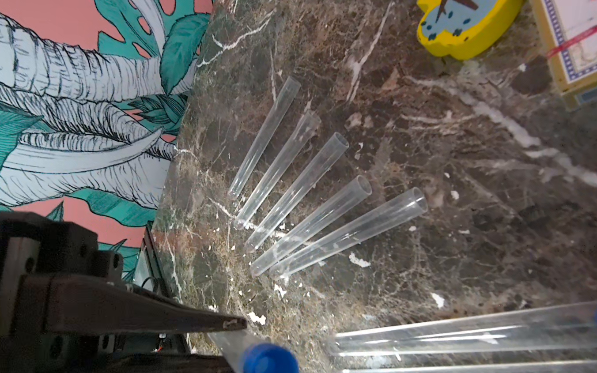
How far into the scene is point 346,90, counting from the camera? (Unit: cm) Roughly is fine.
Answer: 26 cm
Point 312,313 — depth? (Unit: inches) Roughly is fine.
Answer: 9 in
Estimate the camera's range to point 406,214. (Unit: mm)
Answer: 184 mm
